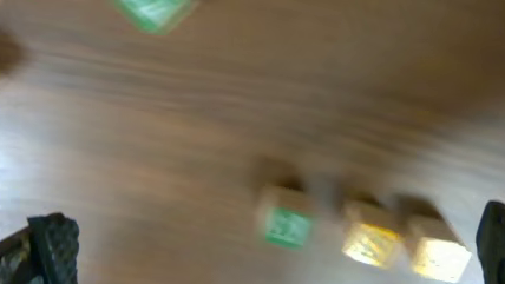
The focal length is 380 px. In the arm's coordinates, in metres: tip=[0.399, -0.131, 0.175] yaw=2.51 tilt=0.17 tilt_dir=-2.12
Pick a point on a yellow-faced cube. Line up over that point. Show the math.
Yellow-faced cube: at (439, 253)
Spot straight below the gripper: (269, 70)
Offset right in the image ~ 0.126 m
Offset up in the image ~ -0.130 m
Image right, in the arm's axes = (cos(yaw), sin(yaw)) = (cos(2.51), sin(2.51)) = (-0.807, 0.590)
Image up, in the arm's axes = (-sin(yaw), cos(yaw)) = (-0.590, -0.807)
Move = offset right * image right + offset up * image up = 0.126 * (-0.807, 0.590) + (-0.130) * (-0.590, -0.807) = (-0.025, 0.179) m
Target = tip + move = (0.399, -0.131) + (-0.025, 0.179) = (0.374, 0.048) m
Length of the move = sqrt((-0.025)**2 + 0.179**2) = 0.181 m
Lined up before moving (within 0.02 m)? 0.181 >= 0.02, so no
